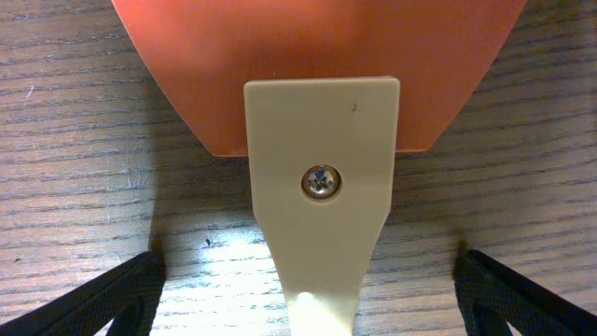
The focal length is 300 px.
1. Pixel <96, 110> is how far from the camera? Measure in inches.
3.2 inches
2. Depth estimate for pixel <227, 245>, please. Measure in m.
0.095 metres
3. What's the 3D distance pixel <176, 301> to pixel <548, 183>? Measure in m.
0.123 metres
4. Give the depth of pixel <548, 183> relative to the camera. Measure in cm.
8.9 centimetres
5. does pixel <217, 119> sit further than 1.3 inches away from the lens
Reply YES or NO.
YES
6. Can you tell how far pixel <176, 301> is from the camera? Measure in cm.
10.2 centimetres
